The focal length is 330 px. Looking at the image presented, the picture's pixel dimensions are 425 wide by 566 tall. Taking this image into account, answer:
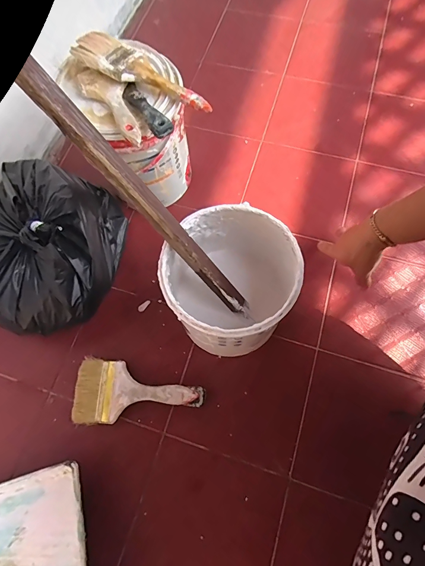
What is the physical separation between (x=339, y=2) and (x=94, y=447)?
1075 millimetres

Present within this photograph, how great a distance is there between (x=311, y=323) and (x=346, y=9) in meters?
0.77

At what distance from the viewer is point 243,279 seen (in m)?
0.56

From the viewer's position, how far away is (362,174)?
2.224ft

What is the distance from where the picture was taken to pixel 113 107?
465 millimetres

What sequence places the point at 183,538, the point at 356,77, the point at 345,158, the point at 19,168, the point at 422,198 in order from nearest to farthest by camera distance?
the point at 422,198 → the point at 183,538 → the point at 19,168 → the point at 345,158 → the point at 356,77

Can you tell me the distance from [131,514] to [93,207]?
18.71 inches

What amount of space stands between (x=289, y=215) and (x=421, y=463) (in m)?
0.51

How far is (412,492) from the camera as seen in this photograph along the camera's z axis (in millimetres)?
190

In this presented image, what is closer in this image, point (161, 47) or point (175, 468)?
point (175, 468)

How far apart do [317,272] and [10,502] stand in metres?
0.60

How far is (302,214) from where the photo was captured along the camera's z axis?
0.65 metres

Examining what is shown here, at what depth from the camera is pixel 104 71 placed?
18.33 inches

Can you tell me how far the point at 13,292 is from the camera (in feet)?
1.60

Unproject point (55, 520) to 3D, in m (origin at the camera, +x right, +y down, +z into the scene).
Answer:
(-0.221, 0.334, 0.470)

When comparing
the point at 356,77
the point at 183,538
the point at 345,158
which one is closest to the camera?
the point at 183,538

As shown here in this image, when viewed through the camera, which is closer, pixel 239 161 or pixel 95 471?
pixel 95 471

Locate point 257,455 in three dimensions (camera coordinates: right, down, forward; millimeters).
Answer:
(69, 264, 510)

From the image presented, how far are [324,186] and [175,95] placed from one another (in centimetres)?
34.4

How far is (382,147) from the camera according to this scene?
2.302ft

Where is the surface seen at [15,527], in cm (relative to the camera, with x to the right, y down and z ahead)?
(-27.8, 34.6, 47.3)

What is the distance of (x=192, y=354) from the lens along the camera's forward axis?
56.2 centimetres
